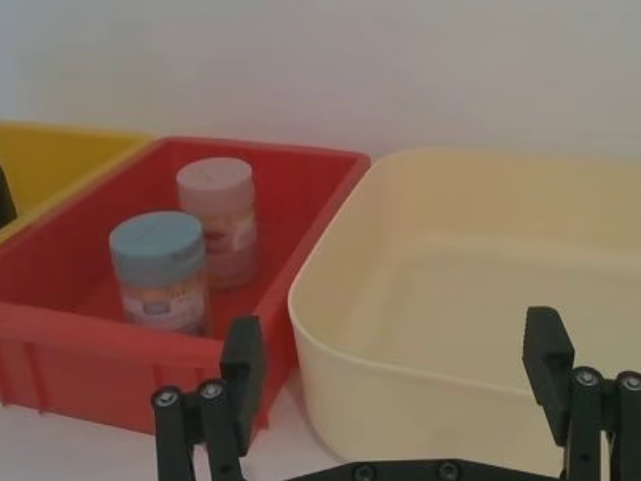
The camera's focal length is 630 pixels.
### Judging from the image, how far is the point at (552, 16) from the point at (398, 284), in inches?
9.0 in

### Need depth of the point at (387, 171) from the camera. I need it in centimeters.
45.0 cm

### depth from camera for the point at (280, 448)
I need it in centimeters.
32.4 cm

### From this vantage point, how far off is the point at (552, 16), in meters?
0.443 m

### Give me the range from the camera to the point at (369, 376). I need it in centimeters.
26.0 cm

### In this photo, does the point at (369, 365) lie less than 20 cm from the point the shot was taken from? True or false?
false

